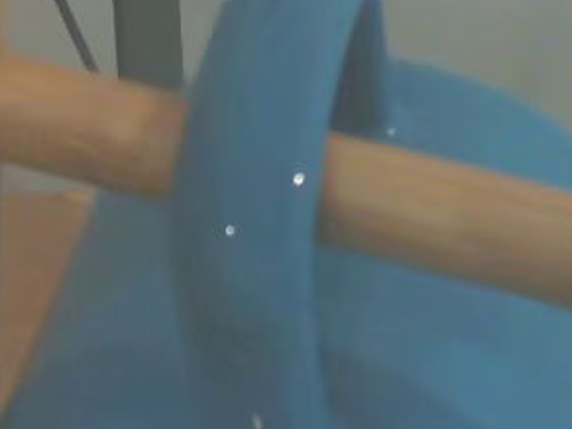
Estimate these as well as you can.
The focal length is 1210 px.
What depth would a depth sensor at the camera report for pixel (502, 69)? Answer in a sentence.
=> Along the camera's viewing axis, pixel (502, 69) is 799 mm out.
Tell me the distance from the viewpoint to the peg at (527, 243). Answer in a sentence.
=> Measured from the camera, the peg at (527, 243) is 94 mm away.
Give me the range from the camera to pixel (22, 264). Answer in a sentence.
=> Measured from the camera, pixel (22, 264) is 399 mm away.
